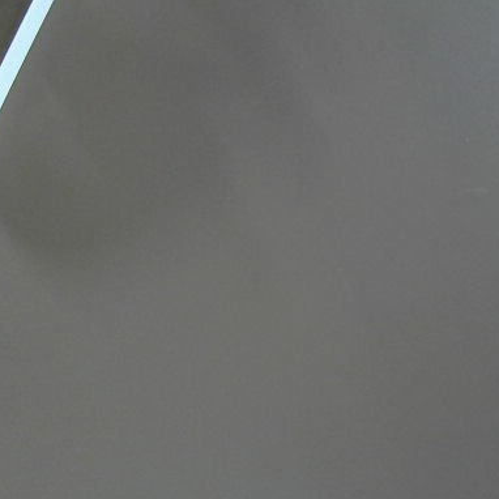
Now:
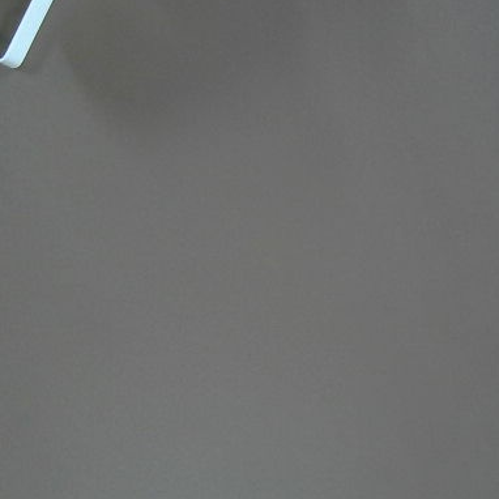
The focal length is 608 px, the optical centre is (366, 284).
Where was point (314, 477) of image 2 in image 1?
out of view
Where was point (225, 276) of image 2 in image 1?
[128, 411]
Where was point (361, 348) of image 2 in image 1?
[272, 472]
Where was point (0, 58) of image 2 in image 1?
out of view
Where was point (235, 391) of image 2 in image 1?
out of view
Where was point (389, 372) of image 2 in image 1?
[303, 495]
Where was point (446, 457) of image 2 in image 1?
out of view
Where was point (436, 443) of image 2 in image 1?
out of view
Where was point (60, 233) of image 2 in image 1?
out of view
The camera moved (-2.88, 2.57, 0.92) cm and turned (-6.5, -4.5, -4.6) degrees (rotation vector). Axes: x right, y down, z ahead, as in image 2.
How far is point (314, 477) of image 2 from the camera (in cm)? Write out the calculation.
In image 1: out of view, so can't triangulate
Depth by eye ~ 34.4 cm
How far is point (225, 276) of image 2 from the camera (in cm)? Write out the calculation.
In image 1: (128, 411)
Lens distortion: small
With the camera's turn undone = (128, 411) rotated by (6.5, 4.5, 4.6) degrees = (178, 321)
Disparity in x = 178 - 225 = -47 px
Pixels from centre = 178 - 366 = -188 px
Depth = (focal length * move right - pixels from centre * move ahead) / disparity = (608 * (-2.88) - (-188) * 0.92) / (-47) = (-1751.04 - (-172.96)) / (-47) = -1578.08 / (-47) = 33.6 cm
